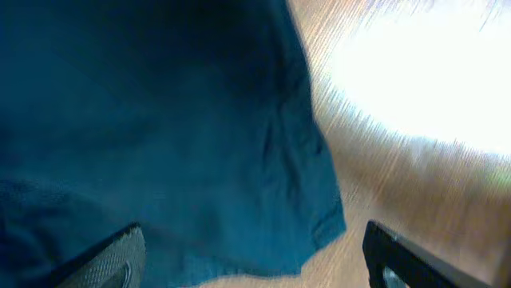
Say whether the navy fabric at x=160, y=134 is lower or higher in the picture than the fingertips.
Higher

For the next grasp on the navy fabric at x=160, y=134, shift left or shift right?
Left!

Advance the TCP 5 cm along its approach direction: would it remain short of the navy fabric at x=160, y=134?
Yep

